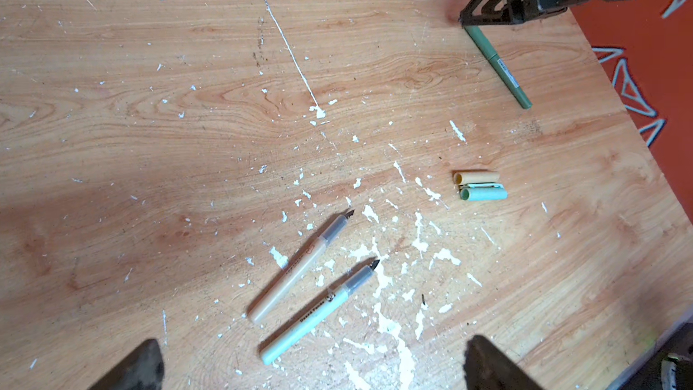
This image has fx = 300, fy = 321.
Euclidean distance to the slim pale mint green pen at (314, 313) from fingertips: 0.15 m
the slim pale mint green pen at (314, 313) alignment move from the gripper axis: right: 0.01 m and down: 0.11 m
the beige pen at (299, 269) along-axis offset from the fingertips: 0.13 m
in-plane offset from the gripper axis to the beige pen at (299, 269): left: 0.01 m and down: 0.08 m
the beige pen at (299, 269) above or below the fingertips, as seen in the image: above
